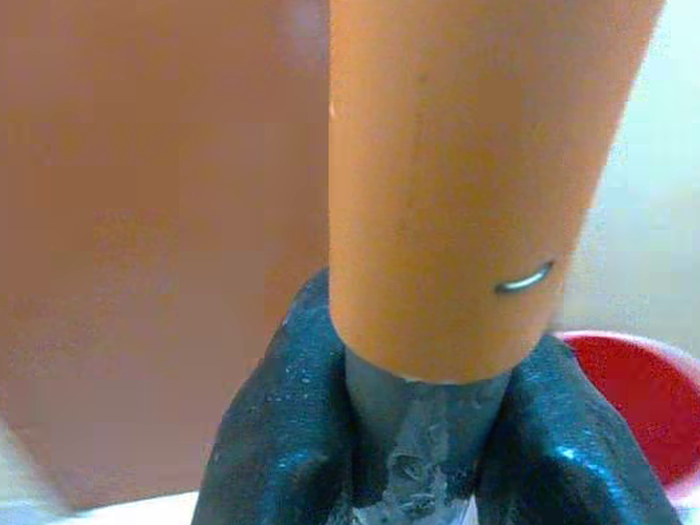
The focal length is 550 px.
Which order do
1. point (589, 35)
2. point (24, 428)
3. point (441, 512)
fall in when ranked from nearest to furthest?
point (589, 35) < point (441, 512) < point (24, 428)

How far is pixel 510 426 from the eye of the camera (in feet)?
0.212

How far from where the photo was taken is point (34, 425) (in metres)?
0.805

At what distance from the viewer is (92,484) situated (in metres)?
0.885

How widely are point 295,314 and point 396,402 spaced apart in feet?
0.067

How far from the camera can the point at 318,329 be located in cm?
7.1

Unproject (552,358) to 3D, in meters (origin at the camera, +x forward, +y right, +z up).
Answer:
(0.068, 0.026, -0.012)

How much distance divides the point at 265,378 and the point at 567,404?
0.118 ft

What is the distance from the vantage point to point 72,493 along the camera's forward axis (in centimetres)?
89.0

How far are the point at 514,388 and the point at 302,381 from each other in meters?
0.026

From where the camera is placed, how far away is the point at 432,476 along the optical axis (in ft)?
0.226

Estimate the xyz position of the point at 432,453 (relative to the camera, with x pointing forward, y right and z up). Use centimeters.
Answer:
(6.6, 1.0, -2.4)

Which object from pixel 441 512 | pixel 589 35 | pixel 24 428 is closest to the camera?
pixel 589 35

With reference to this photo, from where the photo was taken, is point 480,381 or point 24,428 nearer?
point 480,381

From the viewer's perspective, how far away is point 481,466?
0.073m

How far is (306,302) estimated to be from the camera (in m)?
0.076

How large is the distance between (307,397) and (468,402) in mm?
18

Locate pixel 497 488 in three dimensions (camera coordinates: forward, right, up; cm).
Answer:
(6.7, 1.9, -2.8)

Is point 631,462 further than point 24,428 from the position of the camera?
No

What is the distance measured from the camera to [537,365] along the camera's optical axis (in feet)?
0.220

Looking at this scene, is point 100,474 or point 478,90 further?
point 100,474

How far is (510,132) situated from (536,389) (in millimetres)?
31
